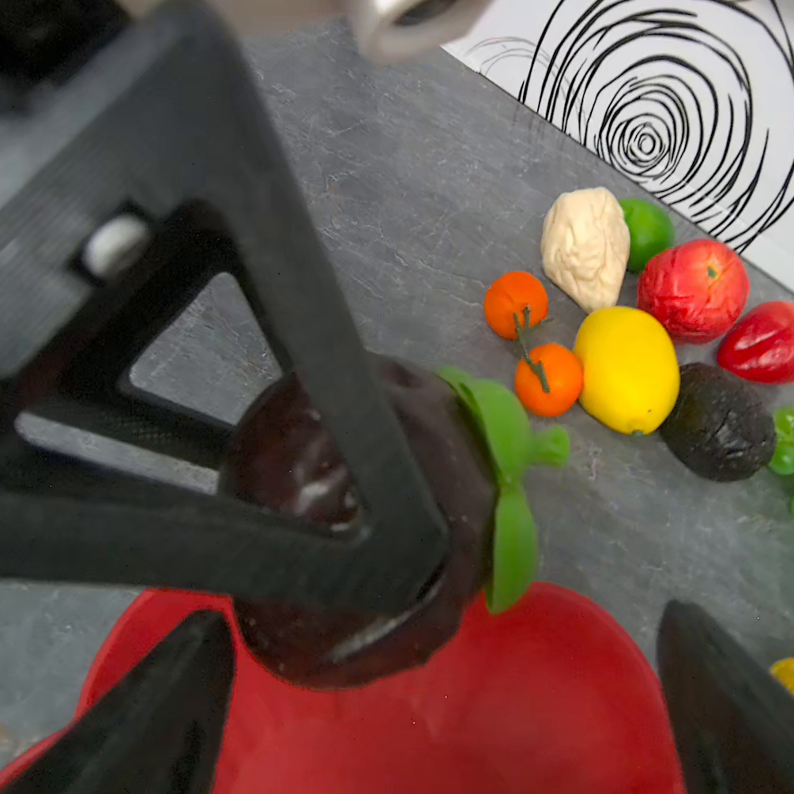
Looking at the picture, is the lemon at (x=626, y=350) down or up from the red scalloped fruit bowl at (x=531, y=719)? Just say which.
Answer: Up
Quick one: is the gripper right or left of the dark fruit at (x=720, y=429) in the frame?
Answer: Left
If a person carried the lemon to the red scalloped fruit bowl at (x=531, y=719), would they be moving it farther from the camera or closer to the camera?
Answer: Closer
